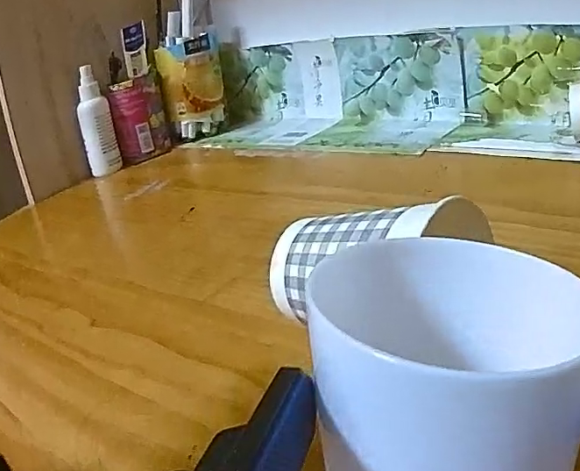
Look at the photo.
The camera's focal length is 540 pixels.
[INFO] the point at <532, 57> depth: 46.2 cm
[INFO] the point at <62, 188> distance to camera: 63.7 cm
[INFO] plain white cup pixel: <455, 414>
